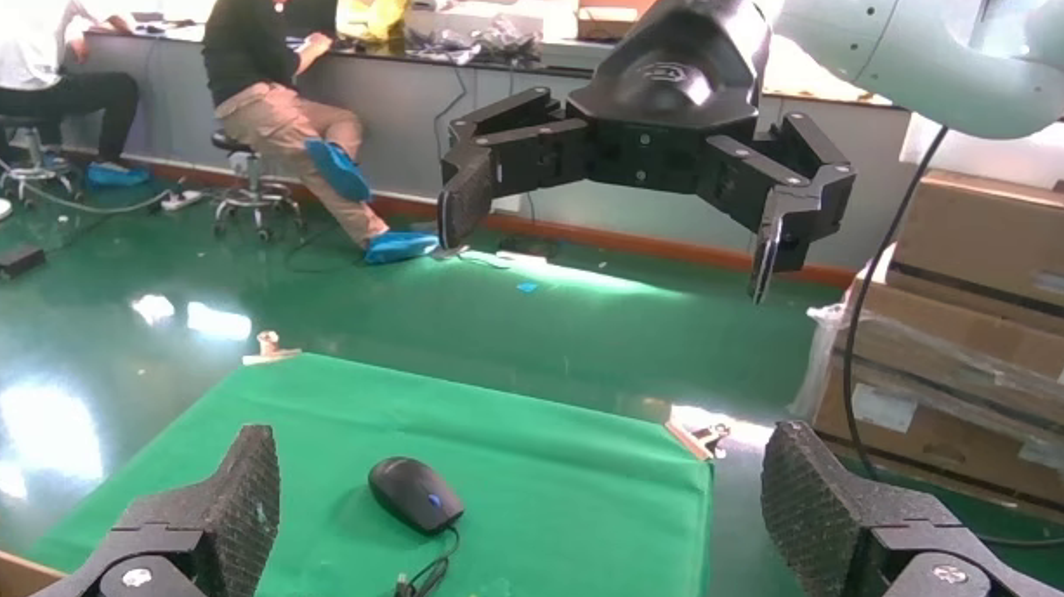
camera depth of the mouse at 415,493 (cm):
66
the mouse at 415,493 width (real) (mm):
55
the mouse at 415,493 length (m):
0.08
